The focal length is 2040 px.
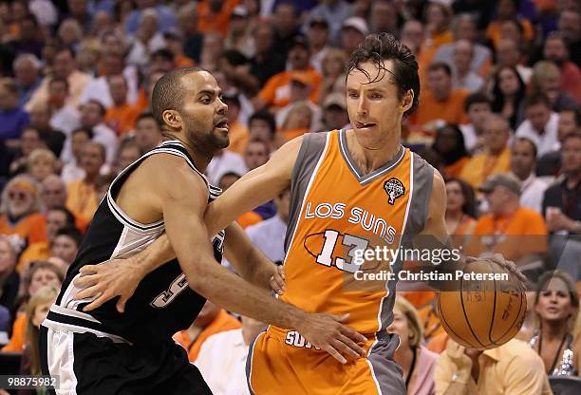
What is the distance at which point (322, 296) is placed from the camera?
25.6 ft

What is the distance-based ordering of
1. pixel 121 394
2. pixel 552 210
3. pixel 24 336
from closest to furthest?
pixel 121 394 < pixel 24 336 < pixel 552 210

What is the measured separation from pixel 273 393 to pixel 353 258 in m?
0.62

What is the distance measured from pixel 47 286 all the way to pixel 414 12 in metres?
11.4

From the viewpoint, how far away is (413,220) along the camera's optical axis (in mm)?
8016

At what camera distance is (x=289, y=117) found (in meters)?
19.4

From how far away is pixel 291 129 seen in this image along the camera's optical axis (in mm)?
19312

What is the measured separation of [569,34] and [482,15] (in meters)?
2.34

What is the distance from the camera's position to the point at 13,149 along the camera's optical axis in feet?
73.8

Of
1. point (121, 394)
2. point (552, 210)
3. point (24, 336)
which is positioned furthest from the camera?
point (552, 210)

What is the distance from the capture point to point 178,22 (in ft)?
86.9

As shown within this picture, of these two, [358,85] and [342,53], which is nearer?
[358,85]

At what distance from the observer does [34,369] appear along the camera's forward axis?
11617mm

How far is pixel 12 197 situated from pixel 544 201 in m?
5.41

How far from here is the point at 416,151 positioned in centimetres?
1666

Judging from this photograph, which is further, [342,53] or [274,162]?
[342,53]

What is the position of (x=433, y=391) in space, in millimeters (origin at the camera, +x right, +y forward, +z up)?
(802, 11469, -1090)

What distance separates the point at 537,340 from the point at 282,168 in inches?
157

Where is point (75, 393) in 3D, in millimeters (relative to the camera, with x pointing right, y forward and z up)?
(-811, 7703, -739)

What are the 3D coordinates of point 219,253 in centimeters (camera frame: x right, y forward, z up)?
(-29, 847, -23)

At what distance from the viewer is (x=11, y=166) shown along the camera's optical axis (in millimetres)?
21562

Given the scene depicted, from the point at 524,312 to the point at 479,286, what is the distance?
0.28 m

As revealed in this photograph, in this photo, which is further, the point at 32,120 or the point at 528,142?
the point at 32,120
